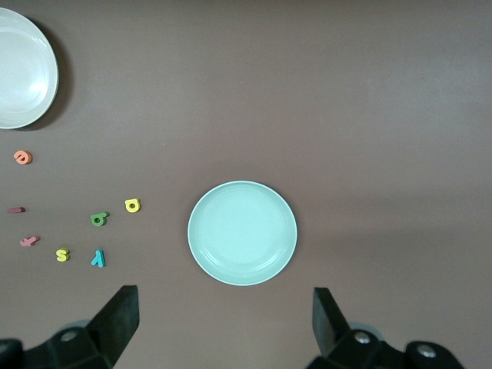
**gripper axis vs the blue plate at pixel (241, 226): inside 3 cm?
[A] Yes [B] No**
[B]

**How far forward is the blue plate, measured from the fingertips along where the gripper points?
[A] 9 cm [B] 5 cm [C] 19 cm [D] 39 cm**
[D]

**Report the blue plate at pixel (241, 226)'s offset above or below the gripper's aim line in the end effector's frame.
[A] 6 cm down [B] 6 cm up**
[A]

